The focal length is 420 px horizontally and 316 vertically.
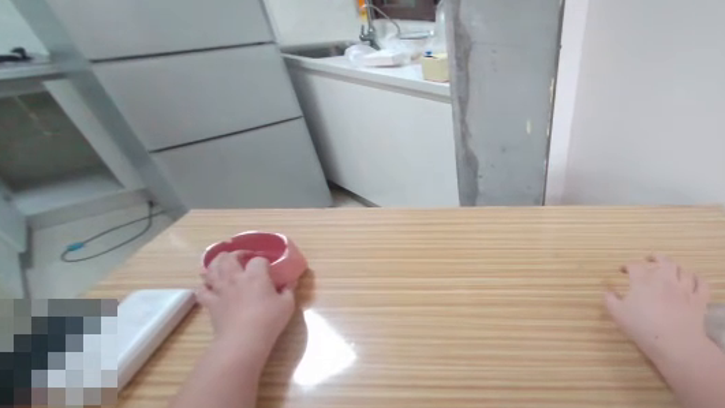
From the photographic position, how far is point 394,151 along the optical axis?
1.75m

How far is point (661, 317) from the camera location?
1.013 ft

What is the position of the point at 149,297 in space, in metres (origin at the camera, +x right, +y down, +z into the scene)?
(-0.232, 0.142, 0.558)

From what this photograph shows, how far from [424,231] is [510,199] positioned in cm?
39.9

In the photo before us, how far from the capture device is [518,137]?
78.4cm

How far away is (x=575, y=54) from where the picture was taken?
64.7cm

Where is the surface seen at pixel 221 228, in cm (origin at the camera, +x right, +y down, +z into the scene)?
(-20.4, 5.0, 72.7)

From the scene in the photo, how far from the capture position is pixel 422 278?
52.1cm

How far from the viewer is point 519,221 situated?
58.2 centimetres

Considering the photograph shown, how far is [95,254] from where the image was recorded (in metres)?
2.24

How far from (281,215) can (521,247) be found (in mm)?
400

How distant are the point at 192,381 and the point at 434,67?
39.27 inches

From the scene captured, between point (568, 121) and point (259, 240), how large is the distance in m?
0.59

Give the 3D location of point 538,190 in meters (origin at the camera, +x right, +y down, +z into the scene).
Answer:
(0.364, -0.037, 0.817)

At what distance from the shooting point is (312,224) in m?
0.68

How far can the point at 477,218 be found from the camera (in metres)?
0.61

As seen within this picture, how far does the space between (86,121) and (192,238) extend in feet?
5.30
